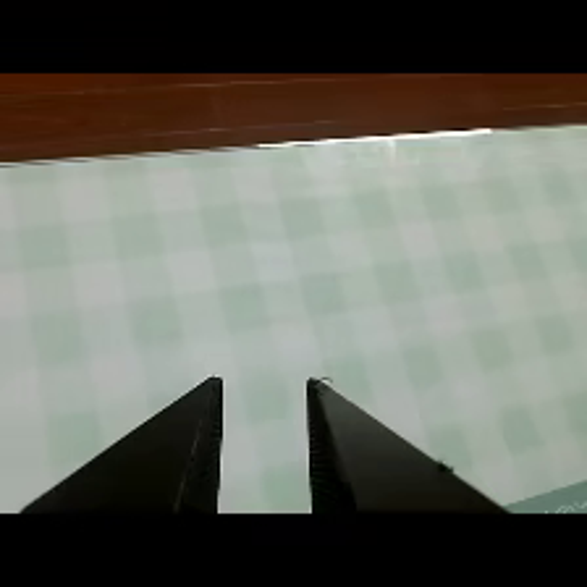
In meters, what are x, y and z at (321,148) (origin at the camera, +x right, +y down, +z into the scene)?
(0.047, -0.155, 0.625)

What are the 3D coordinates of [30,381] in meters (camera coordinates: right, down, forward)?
(-0.186, 0.060, 0.481)

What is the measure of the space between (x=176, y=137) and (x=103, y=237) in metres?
0.123

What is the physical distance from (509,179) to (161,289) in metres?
0.398

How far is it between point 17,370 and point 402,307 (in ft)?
1.112

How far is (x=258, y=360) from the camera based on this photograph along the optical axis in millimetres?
537

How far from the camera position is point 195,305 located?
53.7 cm

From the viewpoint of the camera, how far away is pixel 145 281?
0.532 m

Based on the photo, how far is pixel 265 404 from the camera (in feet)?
1.725

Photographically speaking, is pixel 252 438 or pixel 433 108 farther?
pixel 433 108

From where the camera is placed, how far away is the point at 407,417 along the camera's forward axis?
55.7 cm

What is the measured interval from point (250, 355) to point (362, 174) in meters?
0.225

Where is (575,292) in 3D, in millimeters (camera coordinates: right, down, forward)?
(313, -12, 654)

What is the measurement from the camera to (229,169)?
0.589m

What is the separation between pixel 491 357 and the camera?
0.601 metres

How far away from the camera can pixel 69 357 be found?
49.5cm

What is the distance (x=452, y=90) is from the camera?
2.288 ft

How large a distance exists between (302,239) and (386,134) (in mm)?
161

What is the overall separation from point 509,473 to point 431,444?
8.0cm
